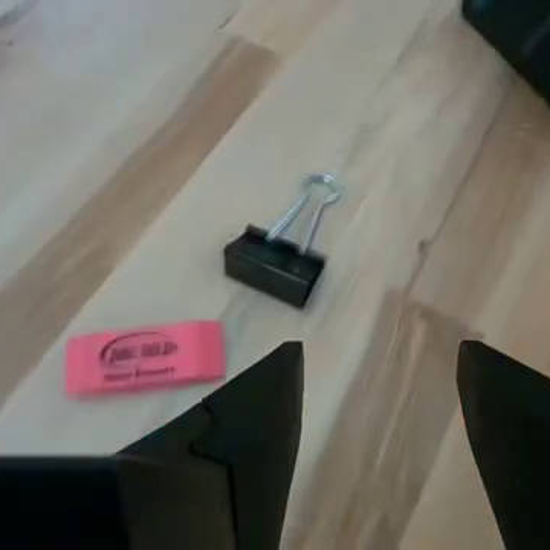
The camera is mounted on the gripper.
> Is the pink eraser near (145, 356) closer to the image's right edge than to its left edge?
no
> To push the black binder clip near (278, 263) toward the pink eraser near (145, 356), should I put my hand on the right or left side of the black binder clip near (278, 263), as seen from the camera?
right
